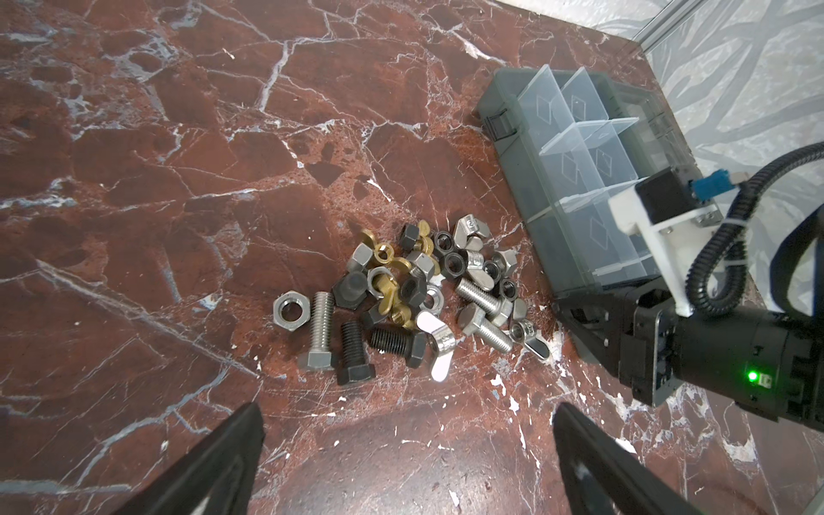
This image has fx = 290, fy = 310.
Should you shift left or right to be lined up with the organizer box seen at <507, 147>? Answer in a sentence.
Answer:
From the hand's current position, the organizer box is to the right.
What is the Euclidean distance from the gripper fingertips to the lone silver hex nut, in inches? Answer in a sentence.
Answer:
Distance from the claw tips to the lone silver hex nut is estimated at 5.7 inches.
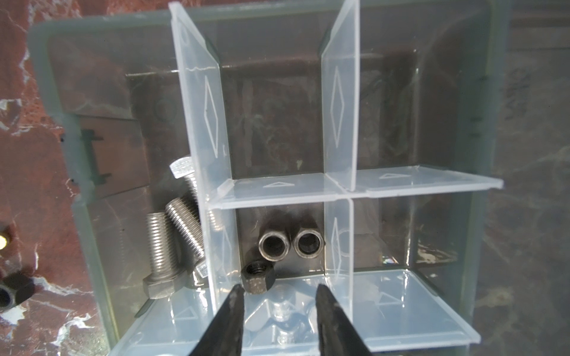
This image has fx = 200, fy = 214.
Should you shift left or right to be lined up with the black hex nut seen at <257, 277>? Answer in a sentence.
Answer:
From the hand's current position, the black hex nut seen at <257, 277> is to the left.
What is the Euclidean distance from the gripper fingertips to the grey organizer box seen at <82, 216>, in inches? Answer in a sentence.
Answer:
Distance from the claw tips to the grey organizer box seen at <82, 216> is estimated at 4.0 inches.
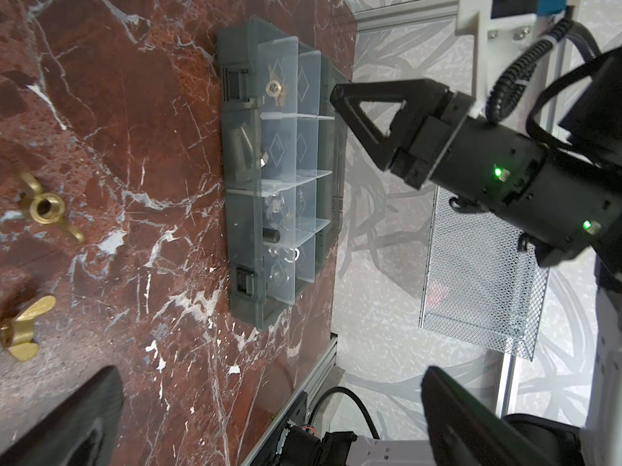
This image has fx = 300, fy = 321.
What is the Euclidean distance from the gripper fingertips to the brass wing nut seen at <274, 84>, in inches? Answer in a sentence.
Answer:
Distance from the claw tips to the brass wing nut seen at <274, 84> is estimated at 11.6 inches.
